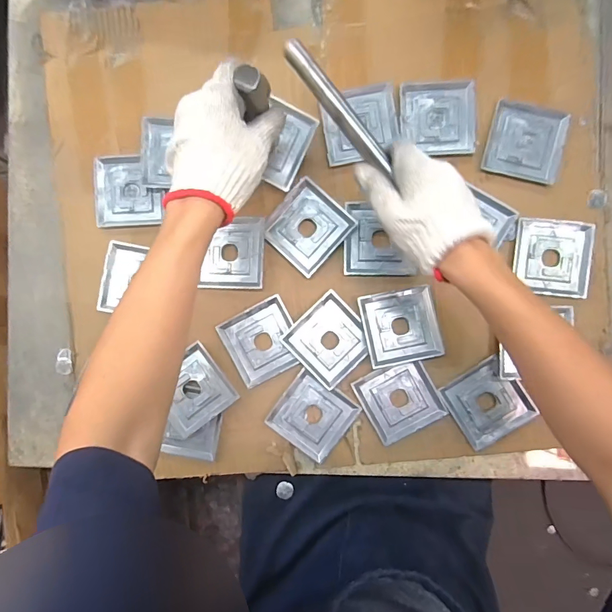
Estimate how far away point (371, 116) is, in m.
0.484
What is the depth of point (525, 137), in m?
0.478
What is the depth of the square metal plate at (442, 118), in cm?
48.5
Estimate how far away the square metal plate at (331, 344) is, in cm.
48.9
